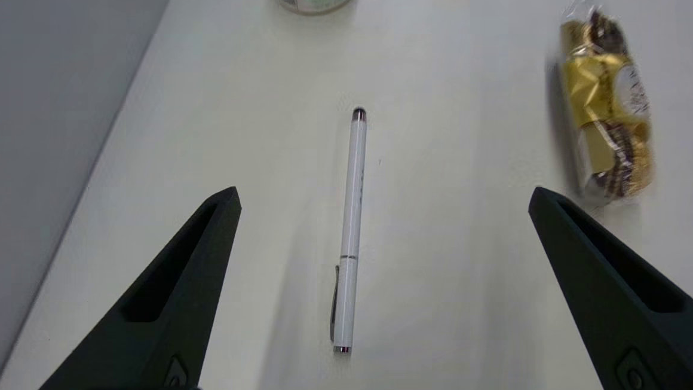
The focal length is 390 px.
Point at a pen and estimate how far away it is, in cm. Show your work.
Position in the image: (353, 188)
Edges: (340, 352), (360, 107)
Span in pixels = √((360 - 340)² + (352 - 107)²) = 246 px
True span ≈ 14.1 cm
Distance from the camera = focal length · true span / span in pixels = 390 · 14.1 / 246 = 22.4 cm
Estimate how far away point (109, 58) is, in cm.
23.4
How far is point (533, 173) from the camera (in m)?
0.223
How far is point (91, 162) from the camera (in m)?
0.232
